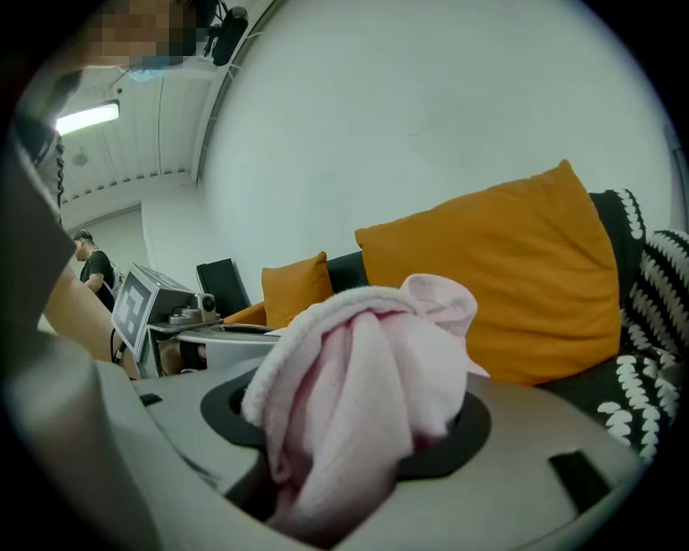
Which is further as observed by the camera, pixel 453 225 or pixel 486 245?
pixel 453 225

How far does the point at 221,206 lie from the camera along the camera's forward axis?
57.23 inches

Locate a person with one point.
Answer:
(90,264)

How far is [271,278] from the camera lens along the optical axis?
59.0 centimetres

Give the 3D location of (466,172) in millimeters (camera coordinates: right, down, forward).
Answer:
(295, -246, 300)

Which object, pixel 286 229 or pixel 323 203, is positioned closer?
pixel 323 203

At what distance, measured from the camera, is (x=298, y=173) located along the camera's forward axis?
0.652 m

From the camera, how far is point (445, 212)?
0.224 metres

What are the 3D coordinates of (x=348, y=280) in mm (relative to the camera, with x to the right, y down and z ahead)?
(10, 19, 512)

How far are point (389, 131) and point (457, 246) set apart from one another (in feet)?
1.386

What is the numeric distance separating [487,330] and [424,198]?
0.352 meters

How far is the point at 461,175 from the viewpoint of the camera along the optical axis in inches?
12.24

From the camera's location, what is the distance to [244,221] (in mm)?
1129

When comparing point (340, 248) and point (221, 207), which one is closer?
point (340, 248)

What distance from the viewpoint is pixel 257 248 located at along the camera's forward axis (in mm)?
1087

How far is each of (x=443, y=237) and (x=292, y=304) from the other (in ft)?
1.469

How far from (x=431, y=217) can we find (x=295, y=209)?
2.155 feet

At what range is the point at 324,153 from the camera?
542 millimetres
